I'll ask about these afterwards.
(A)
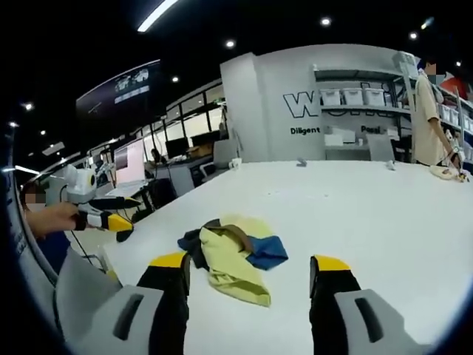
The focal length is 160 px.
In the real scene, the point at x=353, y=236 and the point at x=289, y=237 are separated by 16.8 centimeters, point to point.
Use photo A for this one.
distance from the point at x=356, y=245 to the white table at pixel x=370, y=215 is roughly 14.9 centimeters
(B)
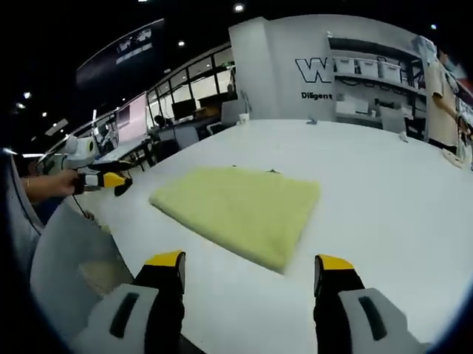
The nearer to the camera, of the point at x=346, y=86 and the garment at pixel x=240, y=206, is the garment at pixel x=240, y=206.
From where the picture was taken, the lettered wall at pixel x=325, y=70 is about 177.6 centimeters away.
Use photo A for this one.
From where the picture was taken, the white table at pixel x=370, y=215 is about 35.6 centimeters away.
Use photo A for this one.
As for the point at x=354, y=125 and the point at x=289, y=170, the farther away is the point at x=354, y=125.
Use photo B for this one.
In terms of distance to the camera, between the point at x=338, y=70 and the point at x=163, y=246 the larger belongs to the point at x=338, y=70.
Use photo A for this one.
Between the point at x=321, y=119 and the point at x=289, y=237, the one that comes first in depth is the point at x=289, y=237.
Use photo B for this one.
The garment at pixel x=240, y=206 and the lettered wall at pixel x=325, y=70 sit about 273.3 centimeters from each other.
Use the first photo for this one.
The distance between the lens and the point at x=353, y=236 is 30.7 centimeters.
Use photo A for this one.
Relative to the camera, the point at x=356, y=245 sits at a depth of 27.8 centimeters.
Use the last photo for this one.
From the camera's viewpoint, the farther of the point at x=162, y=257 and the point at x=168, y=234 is the point at x=168, y=234.
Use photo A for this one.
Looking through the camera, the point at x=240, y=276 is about 24.8 centimeters away.
